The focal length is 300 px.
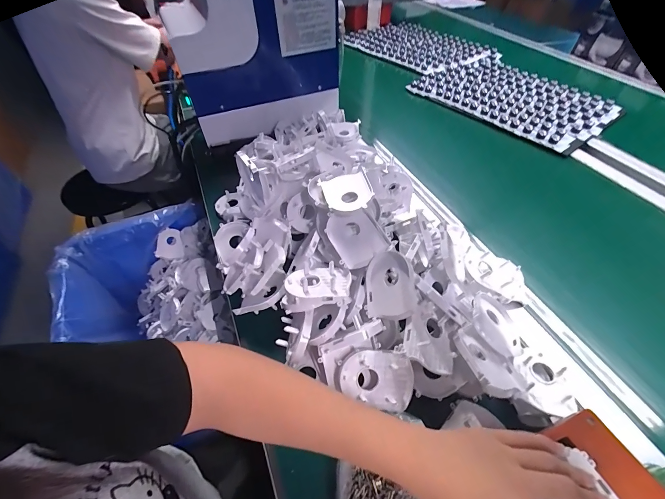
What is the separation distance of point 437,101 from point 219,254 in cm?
72.1

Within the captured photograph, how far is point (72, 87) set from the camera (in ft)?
2.521

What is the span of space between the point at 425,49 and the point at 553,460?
1.145m

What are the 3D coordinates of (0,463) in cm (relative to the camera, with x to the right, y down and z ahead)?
(-18.2, 11.7, 16.7)

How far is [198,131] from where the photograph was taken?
72.1cm

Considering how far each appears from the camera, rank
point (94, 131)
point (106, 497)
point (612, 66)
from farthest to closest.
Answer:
point (612, 66), point (94, 131), point (106, 497)

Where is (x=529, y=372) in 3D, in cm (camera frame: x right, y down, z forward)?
(23.8, 14.8, 36.7)

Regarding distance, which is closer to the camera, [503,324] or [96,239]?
[503,324]

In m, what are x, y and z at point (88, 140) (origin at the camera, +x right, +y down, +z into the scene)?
(-0.682, -0.304, 0.852)

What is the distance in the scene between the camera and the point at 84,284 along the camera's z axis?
701 millimetres

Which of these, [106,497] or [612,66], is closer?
[106,497]

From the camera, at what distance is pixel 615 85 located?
3.110 feet

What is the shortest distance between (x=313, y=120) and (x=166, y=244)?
49.8 centimetres

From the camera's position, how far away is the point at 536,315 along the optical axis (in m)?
0.436

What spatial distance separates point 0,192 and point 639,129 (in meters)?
2.398

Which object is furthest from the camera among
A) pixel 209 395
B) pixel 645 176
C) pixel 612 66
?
pixel 612 66

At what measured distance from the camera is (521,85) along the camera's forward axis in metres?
0.850

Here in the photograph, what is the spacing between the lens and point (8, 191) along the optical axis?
4.264 ft

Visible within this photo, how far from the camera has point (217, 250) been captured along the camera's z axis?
1.592 feet

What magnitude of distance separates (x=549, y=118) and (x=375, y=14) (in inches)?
29.34

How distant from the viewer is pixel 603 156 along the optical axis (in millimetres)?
678

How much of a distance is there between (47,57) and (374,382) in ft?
3.285

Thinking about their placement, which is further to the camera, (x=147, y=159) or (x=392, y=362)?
(x=147, y=159)
